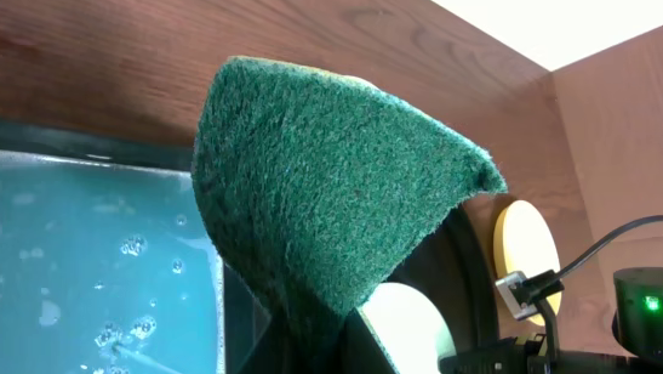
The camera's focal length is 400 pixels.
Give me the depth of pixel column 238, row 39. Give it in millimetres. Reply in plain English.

I'd say 362 millimetres.

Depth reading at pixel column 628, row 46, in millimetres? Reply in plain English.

Close to 842 millimetres.

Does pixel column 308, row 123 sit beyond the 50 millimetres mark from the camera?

Yes

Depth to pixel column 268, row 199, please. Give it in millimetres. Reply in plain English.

Pixel column 268, row 199 sits about 82 millimetres away.

